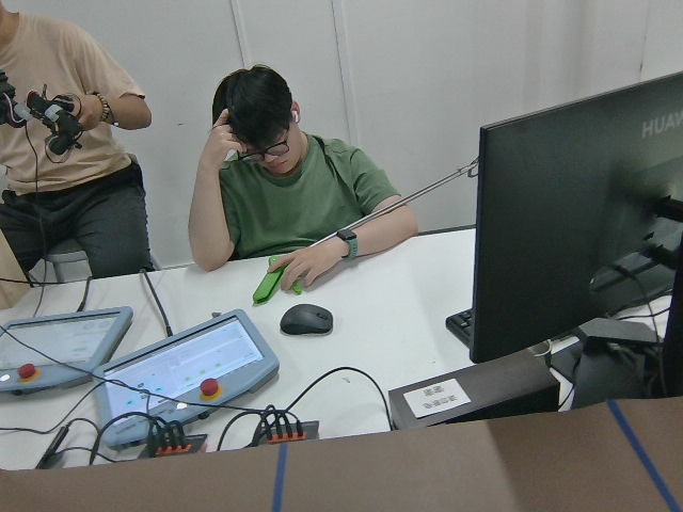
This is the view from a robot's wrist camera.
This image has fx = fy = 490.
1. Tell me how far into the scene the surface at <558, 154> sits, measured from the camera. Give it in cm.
51.7 centimeters
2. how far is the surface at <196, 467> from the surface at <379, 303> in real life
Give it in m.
0.514 meters
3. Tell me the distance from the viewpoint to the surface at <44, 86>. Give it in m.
1.375 meters
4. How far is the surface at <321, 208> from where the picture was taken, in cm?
132.6 centimeters
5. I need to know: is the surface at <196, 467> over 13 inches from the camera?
Yes
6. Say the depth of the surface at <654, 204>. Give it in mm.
621 millimeters
